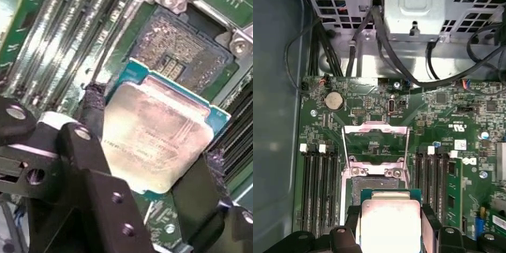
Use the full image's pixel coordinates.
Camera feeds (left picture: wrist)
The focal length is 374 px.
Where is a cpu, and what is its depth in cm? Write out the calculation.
Location: (161, 131)
Opposite edges: (105, 105), (195, 159)
Span in pixels = sqrt((195 - 105)^2 + (159 - 105)^2) = 105 px
Real span: about 4.2 cm
Depth = focal length * real span / span in pixels = 374 * 4.2 / 105 = 15.0 cm
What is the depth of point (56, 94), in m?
0.221
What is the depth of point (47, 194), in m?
0.109
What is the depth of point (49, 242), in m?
0.094
